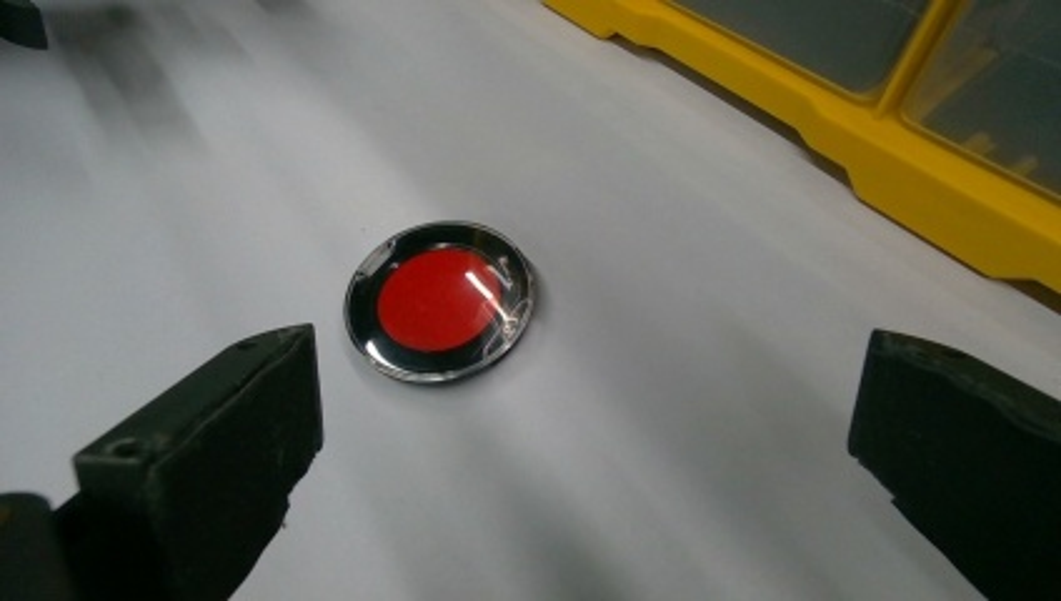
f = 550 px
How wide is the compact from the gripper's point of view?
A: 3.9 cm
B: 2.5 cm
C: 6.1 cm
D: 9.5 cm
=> C
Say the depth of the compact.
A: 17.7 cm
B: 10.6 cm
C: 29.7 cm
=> A
